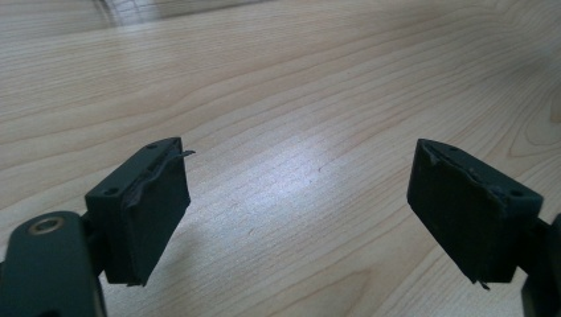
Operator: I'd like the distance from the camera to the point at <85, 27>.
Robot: About 17.1cm
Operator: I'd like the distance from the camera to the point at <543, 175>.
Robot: About 19.0cm
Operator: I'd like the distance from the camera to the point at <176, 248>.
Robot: About 12.0cm
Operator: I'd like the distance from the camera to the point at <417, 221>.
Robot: About 15.1cm
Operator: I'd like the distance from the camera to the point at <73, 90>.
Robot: About 14.7cm
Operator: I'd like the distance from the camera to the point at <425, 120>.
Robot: About 19.3cm
